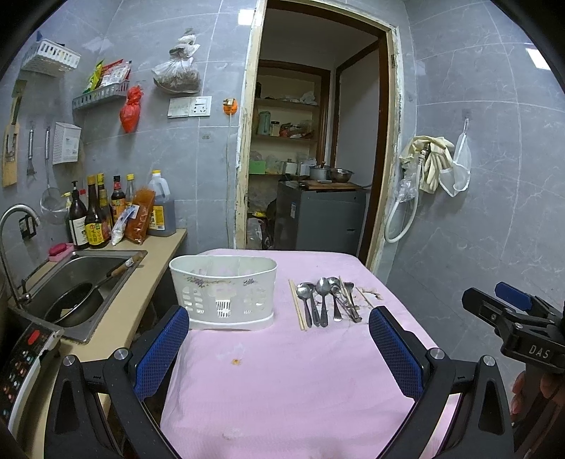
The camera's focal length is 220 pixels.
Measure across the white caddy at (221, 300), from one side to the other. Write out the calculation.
Physical size: about 13.5 cm
Edge pixels: (221, 329), (223, 256)
Apparent size = sqrt((223 - 221)^2 + (329 - 256)^2) = 73 px
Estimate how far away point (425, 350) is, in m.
0.066
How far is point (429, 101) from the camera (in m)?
0.684
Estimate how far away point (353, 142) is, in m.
1.532
